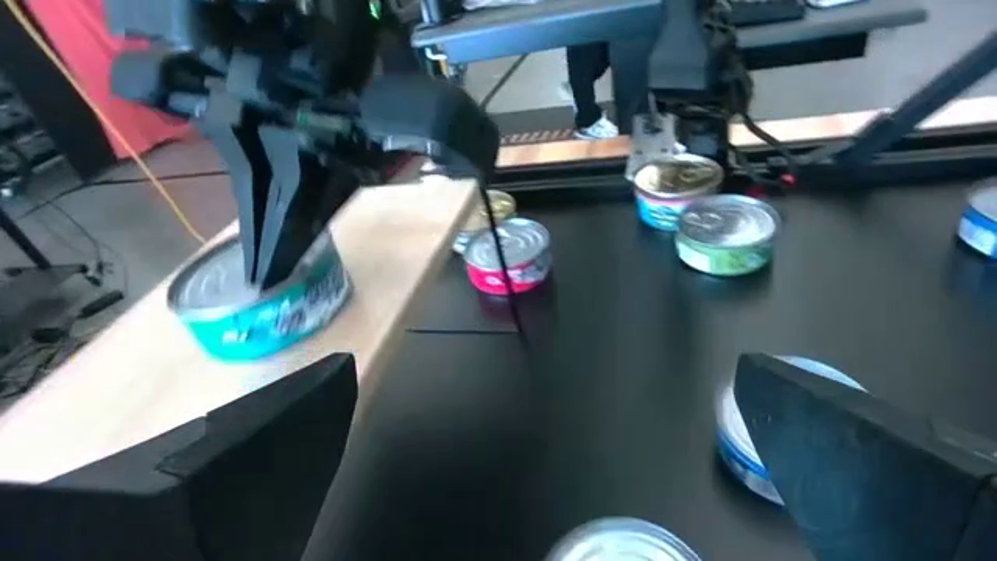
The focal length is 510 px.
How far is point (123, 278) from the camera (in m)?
2.647
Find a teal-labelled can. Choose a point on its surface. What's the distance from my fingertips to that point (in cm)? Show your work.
Where the fingertips would meet: at (549, 374), depth ≈ 11.0 cm
Teal-labelled can: at (257, 296), depth ≈ 23.6 cm
Forward = object depth − fingertip depth = 23.6 − 11.0 = 12.6 cm
Right of the fingertips ≈ -12.5 cm
Down from the fingertips ≈ -1.4 cm
Total distance = √(forward² + right² + down²) = √(12.6² + (-12.5)² + (-1.4)²) = 17.8 cm
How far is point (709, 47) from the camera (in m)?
0.456
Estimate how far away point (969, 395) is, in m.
0.312
